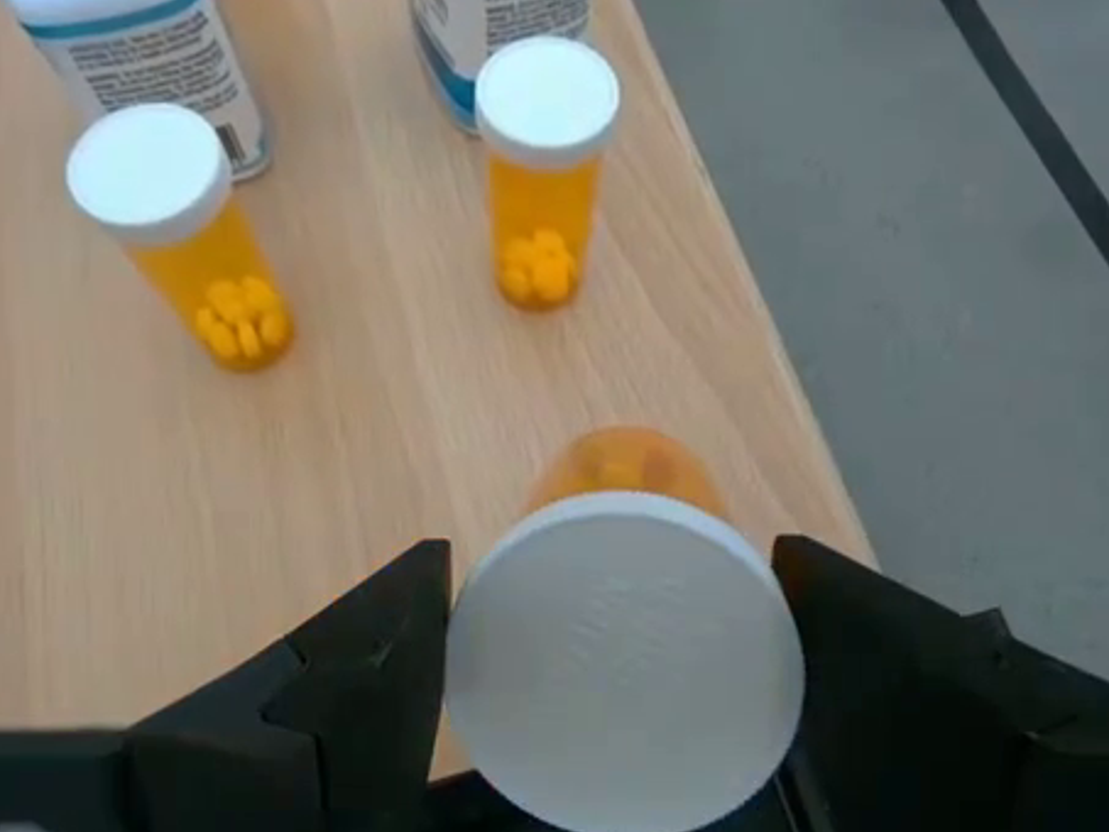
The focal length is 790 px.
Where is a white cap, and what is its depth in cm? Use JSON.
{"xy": [547, 86], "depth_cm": 14.6}
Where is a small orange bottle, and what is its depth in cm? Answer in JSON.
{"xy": [150, 187], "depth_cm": 13.4}
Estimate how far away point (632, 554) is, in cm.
9.0
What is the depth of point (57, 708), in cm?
16.0
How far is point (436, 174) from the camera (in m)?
0.21
